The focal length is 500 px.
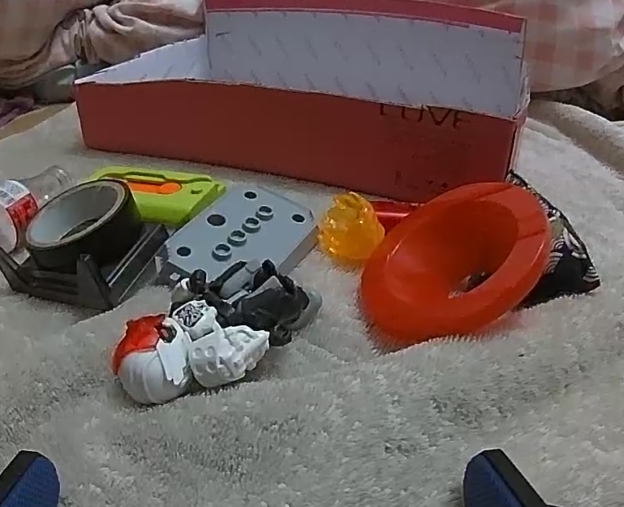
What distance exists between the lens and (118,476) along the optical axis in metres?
0.11

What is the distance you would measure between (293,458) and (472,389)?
5.4 centimetres

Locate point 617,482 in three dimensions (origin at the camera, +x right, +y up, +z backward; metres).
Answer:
(0.087, -0.059, -0.109)

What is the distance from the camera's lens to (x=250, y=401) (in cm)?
12.4

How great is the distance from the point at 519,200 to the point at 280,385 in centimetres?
10.2

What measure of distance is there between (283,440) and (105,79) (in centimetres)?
30.9

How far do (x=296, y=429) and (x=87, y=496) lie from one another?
0.06 metres

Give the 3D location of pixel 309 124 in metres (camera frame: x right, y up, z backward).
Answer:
(0.000, 0.065, -0.246)

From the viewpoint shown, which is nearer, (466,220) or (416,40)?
(466,220)

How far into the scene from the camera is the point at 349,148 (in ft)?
0.80

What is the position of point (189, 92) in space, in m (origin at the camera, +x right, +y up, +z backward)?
(-0.067, 0.092, -0.265)

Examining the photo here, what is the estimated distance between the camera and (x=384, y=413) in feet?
0.39

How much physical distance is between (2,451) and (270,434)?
0.08 m

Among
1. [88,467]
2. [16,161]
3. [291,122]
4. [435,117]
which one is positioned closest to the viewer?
[88,467]

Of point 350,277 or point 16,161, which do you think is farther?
point 16,161

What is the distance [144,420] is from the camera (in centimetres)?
12.5

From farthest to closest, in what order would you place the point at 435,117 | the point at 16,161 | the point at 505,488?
the point at 16,161
the point at 435,117
the point at 505,488

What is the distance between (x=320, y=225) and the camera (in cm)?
21.0

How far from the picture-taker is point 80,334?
0.486 feet

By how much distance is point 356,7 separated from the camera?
358 mm

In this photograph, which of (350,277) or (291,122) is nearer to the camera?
(350,277)

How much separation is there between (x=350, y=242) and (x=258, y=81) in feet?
0.92

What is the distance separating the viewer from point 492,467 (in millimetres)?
97
